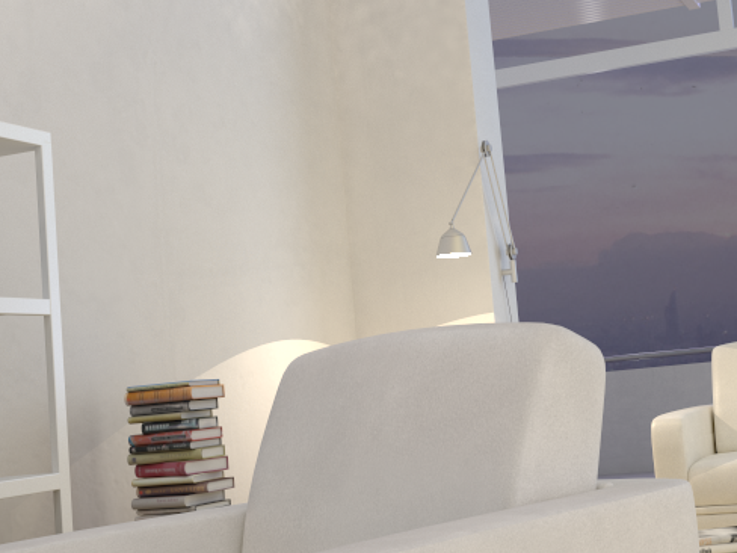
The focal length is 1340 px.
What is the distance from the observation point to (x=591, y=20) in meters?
10.3

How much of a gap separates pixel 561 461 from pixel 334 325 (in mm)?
4279

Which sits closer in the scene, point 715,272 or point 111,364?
point 111,364

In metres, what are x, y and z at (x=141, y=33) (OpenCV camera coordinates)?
(-0.85, -0.91, 5.09)

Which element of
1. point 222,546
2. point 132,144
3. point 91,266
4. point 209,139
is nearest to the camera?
point 222,546

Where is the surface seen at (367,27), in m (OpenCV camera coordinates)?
(0.00, -1.21, 6.54)

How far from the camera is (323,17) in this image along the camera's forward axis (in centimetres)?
656

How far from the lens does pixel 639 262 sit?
44.1ft

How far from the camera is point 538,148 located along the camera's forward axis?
13284mm

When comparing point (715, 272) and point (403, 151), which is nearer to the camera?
point (403, 151)

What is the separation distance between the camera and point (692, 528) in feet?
6.71

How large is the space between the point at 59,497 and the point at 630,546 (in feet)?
7.04

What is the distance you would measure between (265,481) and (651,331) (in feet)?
37.5

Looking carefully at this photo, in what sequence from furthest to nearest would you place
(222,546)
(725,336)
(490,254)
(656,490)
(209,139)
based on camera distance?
(725,336), (490,254), (209,139), (222,546), (656,490)

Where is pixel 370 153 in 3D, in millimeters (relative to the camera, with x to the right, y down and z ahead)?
(14, -597, 6500)

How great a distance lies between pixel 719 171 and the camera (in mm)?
13792

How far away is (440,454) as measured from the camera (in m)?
2.09

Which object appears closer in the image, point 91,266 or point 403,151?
point 91,266

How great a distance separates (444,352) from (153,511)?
2400mm

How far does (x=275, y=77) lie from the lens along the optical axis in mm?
6030

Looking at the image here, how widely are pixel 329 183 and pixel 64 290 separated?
6.94ft

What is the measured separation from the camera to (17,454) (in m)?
4.23

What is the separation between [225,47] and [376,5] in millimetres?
1132
